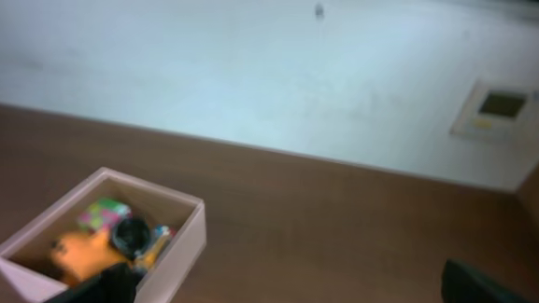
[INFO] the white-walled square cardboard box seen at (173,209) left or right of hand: Left.
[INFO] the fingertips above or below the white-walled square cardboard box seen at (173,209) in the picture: Below.
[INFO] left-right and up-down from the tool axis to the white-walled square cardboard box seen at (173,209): Left 7 in and down 8 in.
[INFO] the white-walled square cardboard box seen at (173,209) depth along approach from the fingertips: 14 in.
